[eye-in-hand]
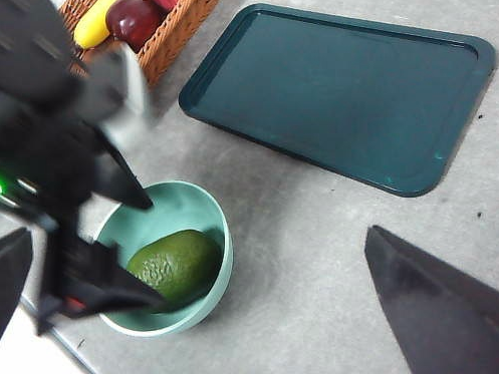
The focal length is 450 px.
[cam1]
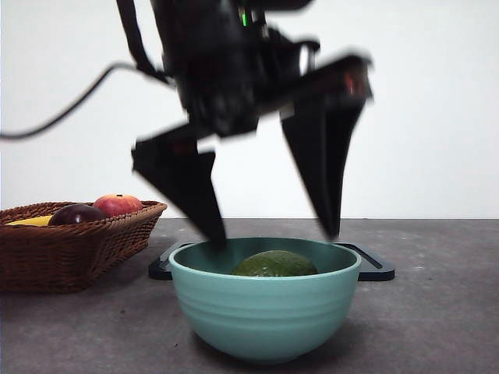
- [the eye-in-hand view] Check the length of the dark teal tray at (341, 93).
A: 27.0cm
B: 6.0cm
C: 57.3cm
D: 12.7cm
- A
